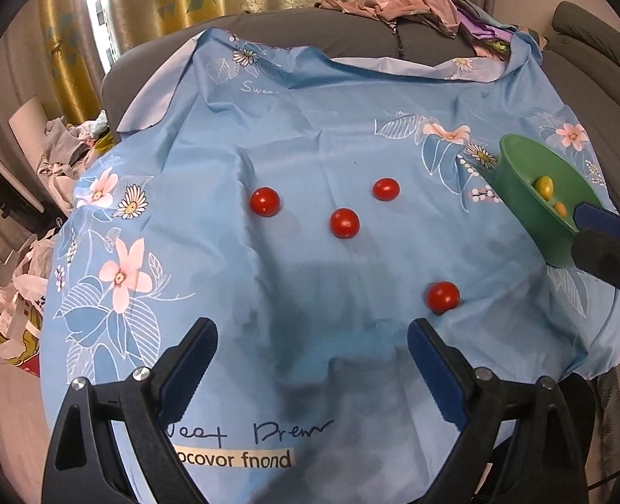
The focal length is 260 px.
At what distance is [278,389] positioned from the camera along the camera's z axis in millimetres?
159

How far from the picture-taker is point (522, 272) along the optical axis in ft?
0.594

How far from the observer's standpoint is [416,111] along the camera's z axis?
1.306ft

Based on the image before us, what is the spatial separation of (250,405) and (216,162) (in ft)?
0.886

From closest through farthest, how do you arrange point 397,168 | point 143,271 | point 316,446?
point 316,446, point 143,271, point 397,168

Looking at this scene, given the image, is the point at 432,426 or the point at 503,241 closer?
the point at 432,426

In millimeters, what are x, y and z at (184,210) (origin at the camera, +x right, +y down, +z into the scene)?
(-148, -49, 272)

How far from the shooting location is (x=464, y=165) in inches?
10.53

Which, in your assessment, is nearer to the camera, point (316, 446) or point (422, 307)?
point (316, 446)

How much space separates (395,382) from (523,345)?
0.474 feet

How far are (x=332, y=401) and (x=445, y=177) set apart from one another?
0.292 meters

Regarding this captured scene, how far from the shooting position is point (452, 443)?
0.129 metres

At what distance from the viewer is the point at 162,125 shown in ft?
1.295

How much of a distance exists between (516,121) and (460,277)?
62.6cm

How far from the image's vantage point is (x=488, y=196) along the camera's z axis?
0.234 m

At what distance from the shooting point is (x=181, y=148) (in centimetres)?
32.5

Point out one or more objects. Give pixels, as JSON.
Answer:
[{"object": "blue flower-printed cloth", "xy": [307, 117]}]

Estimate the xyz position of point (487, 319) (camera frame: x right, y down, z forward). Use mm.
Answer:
(149, 57, 172)
